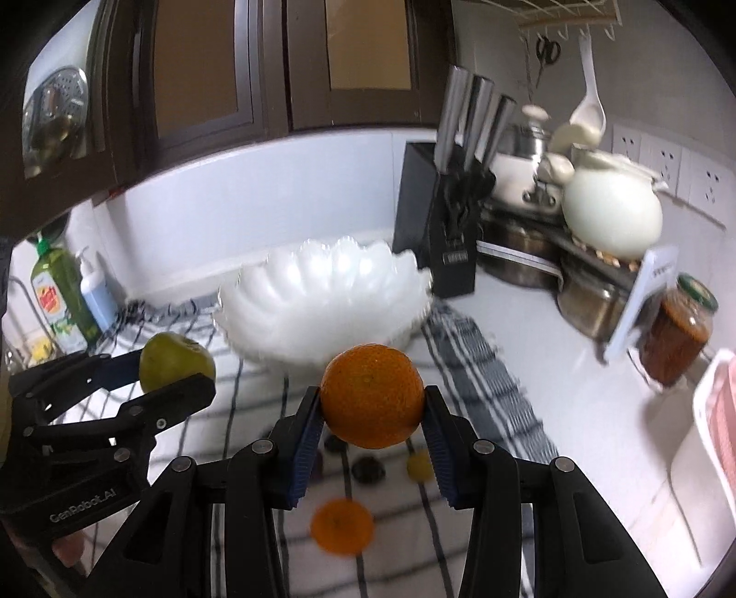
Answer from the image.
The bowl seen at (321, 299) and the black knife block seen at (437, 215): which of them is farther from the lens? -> bowl
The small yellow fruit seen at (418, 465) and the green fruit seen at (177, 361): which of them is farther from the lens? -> small yellow fruit
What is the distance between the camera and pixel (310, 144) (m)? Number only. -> 0.404
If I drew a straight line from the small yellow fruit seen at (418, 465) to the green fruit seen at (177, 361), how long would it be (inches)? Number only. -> 7.5
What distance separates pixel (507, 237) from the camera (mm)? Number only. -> 416
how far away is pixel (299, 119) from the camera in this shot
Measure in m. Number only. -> 0.419
